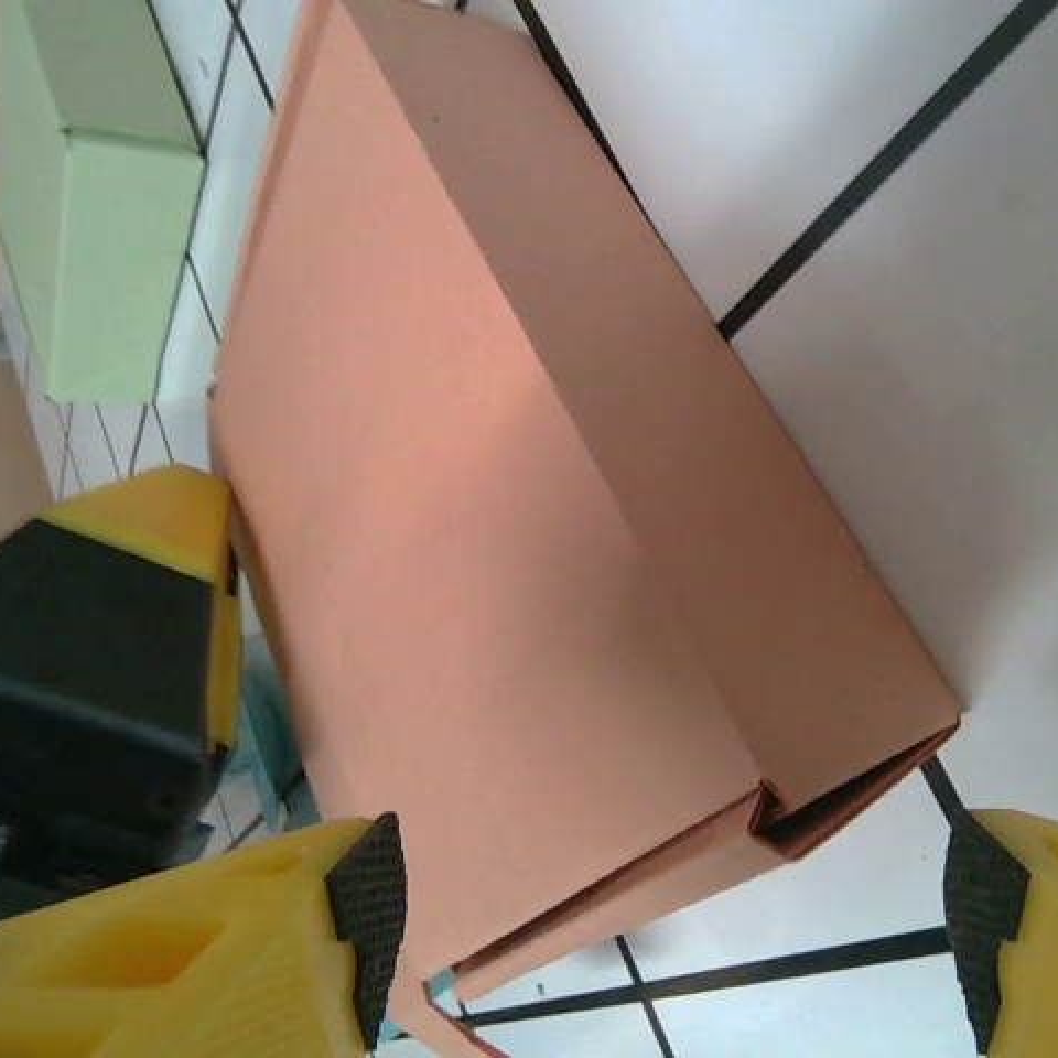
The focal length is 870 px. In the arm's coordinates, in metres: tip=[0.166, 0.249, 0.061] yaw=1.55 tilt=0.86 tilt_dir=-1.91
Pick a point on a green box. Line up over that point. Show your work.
Green box: at (93, 221)
Going straight down, the gripper lands at: (758, 813)
Gap right in the picture ≈ -0.308 m
Gap up in the picture ≈ 0.101 m
Picture right, in the arm's axes = (cos(yaw), sin(yaw)) = (cos(1.55), sin(1.55)) = (0.021, 1.000)
Picture up, in the arm's axes = (-sin(yaw), cos(yaw)) = (-1.000, 0.021)
Move = gap right × picture right + gap up × picture up = -0.308 × (0.021, 1.000) + 0.101 × (-1.000, 0.021) = (-0.107, -0.306) m
New position = tip + move = (0.166, 0.249) + (-0.107, -0.306) = (0.059, -0.057) m
Length of the move = √((-0.107)² + (-0.306)²) = 0.324 m
Already lined up (within 0.02 m)? 0.324 ≥ 0.02, so no
